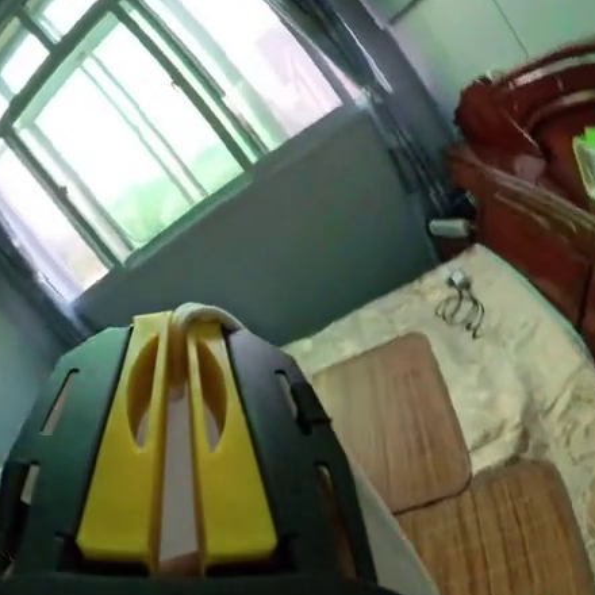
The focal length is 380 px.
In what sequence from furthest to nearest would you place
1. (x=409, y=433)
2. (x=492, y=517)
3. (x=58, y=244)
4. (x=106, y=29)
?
(x=58, y=244) → (x=106, y=29) → (x=409, y=433) → (x=492, y=517)

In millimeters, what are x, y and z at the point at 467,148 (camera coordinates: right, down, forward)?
(973, -814, 1982)

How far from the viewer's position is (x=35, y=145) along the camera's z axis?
260.7 cm

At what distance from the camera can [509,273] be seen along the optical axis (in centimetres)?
154.7

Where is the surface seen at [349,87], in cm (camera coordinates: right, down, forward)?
(42.0, -140.5, 241.0)

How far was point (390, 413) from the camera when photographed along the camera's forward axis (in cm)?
139.4

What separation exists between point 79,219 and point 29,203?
589mm

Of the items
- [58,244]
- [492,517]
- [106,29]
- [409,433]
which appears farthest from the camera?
[58,244]

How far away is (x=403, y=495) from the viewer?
1.071 m

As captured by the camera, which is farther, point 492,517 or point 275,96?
point 275,96

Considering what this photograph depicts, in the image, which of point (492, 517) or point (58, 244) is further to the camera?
point (58, 244)

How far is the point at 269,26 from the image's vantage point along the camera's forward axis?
2.321m

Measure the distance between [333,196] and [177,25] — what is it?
5.543ft

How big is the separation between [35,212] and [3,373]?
1.494m

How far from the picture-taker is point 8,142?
246.5 centimetres

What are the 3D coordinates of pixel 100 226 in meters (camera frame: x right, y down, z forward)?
(-1.642, -0.647, 2.894)

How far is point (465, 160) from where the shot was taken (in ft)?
6.098

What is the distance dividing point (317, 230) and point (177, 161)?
118.3 cm

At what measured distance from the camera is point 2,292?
2657 mm

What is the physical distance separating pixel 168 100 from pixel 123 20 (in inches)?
28.38

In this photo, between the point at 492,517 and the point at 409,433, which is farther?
the point at 409,433

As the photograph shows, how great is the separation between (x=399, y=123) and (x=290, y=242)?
1.109m

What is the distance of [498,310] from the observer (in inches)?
57.64
